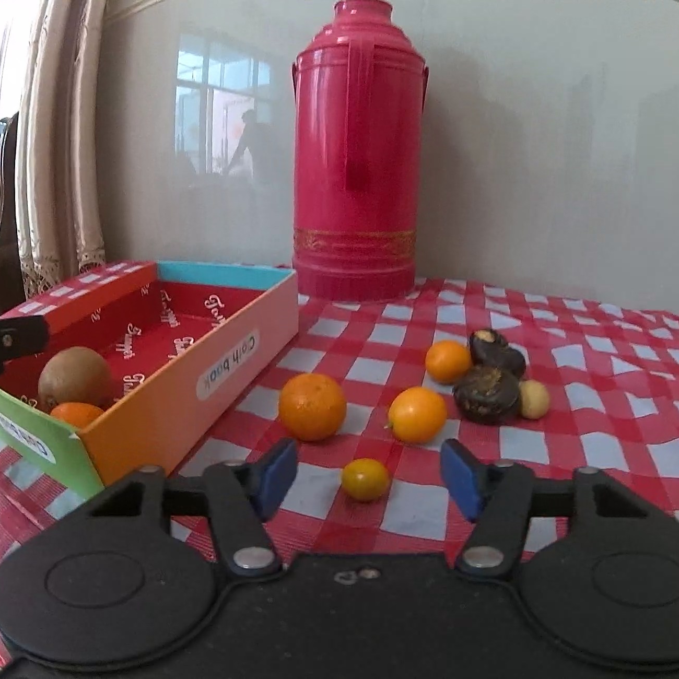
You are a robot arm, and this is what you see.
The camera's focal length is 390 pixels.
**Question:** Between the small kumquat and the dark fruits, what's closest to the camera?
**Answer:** The small kumquat.

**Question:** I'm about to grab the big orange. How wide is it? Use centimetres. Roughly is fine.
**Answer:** 4 cm.

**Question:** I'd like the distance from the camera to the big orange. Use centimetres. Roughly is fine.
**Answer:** 20 cm.

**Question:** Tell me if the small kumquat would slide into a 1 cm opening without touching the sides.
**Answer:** Nope.

